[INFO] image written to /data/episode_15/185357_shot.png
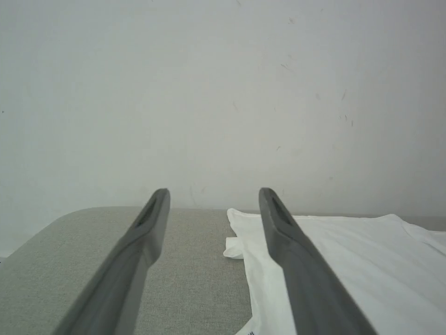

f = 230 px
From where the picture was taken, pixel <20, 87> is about 57.3 cm away.
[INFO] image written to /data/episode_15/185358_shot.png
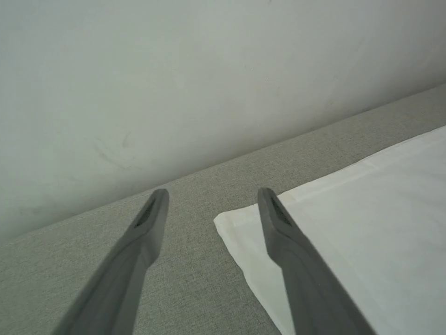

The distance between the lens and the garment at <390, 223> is 22.3 cm.
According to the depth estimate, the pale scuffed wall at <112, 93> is 23.7 cm from the camera.
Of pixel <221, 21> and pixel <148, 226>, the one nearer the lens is pixel <148, 226>.
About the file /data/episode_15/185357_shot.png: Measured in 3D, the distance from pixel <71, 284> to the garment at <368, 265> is 41.7 cm.
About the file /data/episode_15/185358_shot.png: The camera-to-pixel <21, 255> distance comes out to 24.9 cm.
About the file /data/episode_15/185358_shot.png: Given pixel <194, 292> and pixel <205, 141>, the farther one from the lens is pixel <205, 141>.
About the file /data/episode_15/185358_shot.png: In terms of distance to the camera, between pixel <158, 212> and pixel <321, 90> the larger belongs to pixel <321, 90>.
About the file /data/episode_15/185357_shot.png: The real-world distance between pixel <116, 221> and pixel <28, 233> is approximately 51.1 cm.
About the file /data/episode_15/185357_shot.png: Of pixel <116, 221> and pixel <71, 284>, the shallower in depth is pixel <71, 284>.
